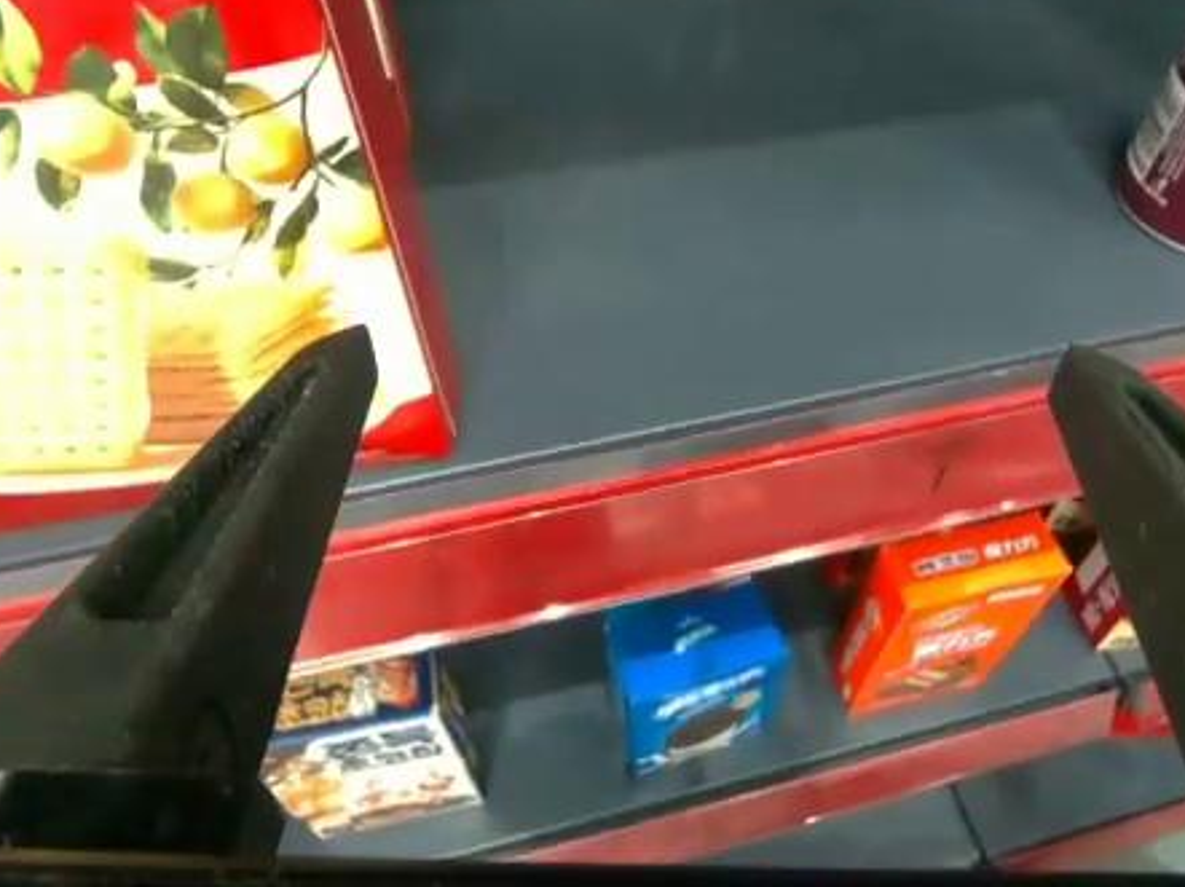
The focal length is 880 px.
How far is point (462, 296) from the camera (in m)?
0.283
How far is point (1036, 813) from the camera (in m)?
0.896
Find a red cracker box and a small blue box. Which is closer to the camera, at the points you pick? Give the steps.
Red cracker box: pixel (54, 215), depth ≈ 16.3 cm
Small blue box: pixel (698, 676), depth ≈ 49.7 cm
Compare the depths: 16.3 < 49.7
Answer: red cracker box
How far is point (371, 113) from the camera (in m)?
0.178
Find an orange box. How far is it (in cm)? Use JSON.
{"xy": [953, 609], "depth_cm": 49.9}
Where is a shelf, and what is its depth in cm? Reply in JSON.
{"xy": [805, 215], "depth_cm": 30.4}
